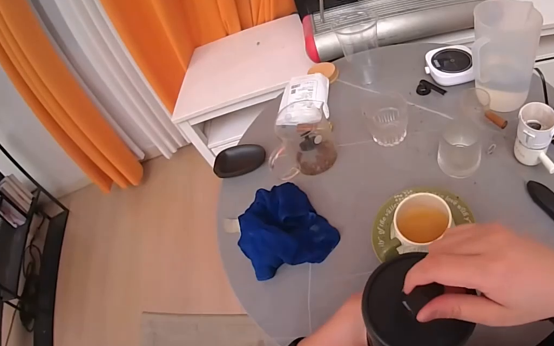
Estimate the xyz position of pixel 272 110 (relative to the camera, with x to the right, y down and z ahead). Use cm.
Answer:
(-1.4, -14.5, 77.7)

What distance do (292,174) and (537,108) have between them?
18.26 inches

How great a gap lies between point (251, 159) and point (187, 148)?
1.242m

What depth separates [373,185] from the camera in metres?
0.580

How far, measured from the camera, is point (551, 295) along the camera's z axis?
0.503 ft

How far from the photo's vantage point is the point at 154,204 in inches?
65.77

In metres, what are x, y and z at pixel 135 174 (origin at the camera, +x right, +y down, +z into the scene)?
(-0.845, 0.021, 1.841)

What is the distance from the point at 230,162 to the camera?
0.722 m

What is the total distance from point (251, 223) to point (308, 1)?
0.729m

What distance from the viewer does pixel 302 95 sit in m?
0.752

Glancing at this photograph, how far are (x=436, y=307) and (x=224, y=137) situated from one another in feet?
3.612

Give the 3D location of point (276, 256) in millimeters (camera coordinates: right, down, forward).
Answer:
(-5, 133, 529)

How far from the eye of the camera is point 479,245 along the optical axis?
18.3 cm

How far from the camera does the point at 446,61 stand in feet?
2.085

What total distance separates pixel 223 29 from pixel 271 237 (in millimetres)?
1085

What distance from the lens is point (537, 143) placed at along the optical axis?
0.411 m

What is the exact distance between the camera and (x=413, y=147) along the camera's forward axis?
23.43 inches

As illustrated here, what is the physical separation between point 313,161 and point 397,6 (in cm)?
56.5
